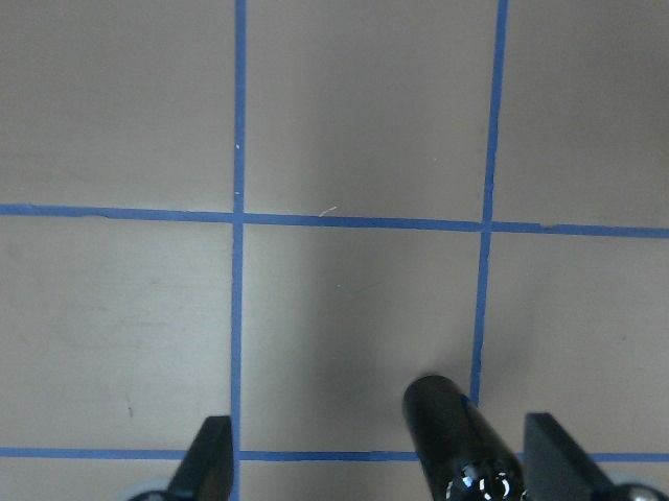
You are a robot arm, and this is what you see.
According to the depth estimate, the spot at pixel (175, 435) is 0.482 m from the camera.
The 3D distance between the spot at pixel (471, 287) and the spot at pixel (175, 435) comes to 0.331 m.
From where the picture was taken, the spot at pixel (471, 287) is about 0.480 m away.
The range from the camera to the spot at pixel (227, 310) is 0.471 m.
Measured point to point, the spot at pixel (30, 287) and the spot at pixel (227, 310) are 0.187 m apart.
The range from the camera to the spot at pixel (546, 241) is 0.479 m.
